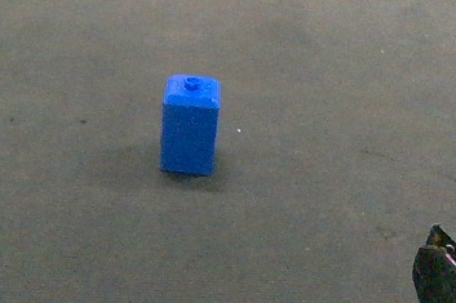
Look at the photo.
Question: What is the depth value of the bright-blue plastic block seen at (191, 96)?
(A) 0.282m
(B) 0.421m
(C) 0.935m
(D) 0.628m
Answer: (B)

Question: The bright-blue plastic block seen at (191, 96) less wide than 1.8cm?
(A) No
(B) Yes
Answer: (A)

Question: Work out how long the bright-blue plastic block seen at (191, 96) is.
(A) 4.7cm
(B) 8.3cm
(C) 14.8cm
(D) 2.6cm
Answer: (B)

